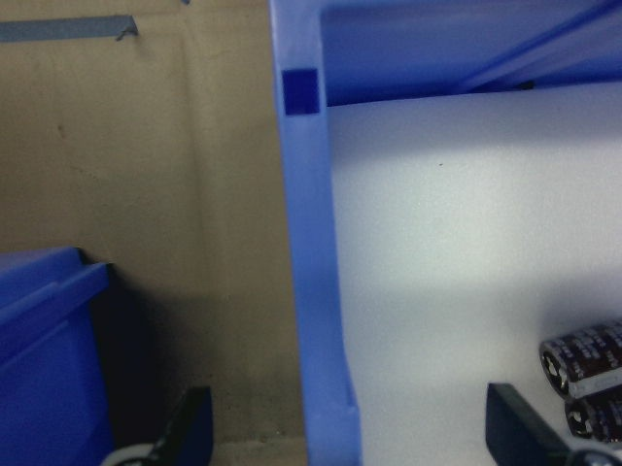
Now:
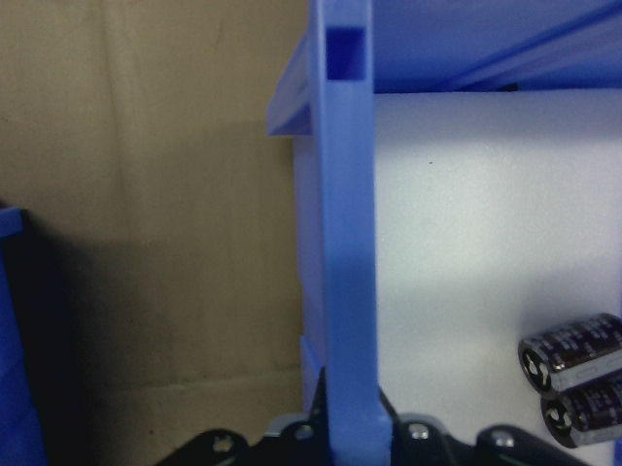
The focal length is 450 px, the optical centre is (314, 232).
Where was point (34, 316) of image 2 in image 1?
[118, 368]
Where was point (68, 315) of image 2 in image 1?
[150, 367]
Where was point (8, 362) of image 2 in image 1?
[94, 417]
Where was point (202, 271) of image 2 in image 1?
[282, 325]
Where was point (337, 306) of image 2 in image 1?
moved
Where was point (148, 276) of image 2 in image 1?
[227, 330]
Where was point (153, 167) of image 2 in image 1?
[233, 220]
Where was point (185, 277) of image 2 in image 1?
[264, 331]
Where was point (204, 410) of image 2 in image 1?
out of view
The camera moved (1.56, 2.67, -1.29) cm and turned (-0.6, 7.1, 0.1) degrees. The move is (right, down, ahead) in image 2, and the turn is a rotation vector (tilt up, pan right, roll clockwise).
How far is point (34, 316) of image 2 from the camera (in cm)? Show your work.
In image 1: (118, 368)
Lens distortion: small
Without the rotation = (118, 368) rotated by (0.6, -7.1, -0.1) degrees = (49, 372)
Parallax in y = 372 - 316 = 56 px
Pixels from centre = 372 - 232 = 140 px
Depth = (focal length * move down - pixels from centre * move ahead) / parallax = (450 * 2.67 - 140 * (-1.29)) / 56 = (1201.5 - (-180.6)) / 56 = 1382.1 / 56 = 24.7 cm
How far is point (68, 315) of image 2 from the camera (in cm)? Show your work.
In image 1: (150, 367)
Lens distortion: small
Without the rotation = (150, 367) rotated by (0.6, -7.1, -0.1) degrees = (84, 370)
Parallax in y = 370 - 315 = 55 px
Pixels from centre = 370 - 232 = 138 px
Depth = (focal length * move down - pixels from centre * move ahead) / parallax = (450 * 2.67 - 138 * (-1.29)) / 55 = (1201.5 - (-178.02)) / 55 = 1379.52 / 55 = 25.1 cm
